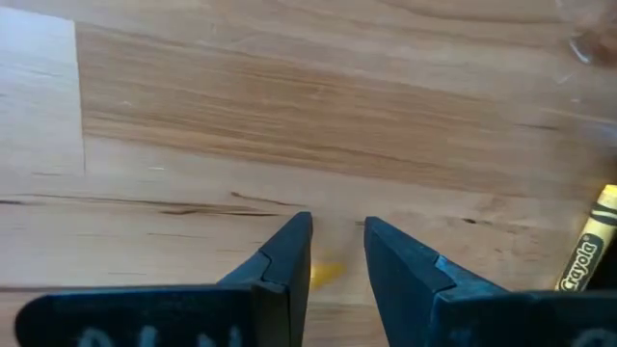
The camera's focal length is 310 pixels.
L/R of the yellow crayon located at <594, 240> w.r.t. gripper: right
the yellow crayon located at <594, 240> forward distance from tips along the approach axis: 13 mm
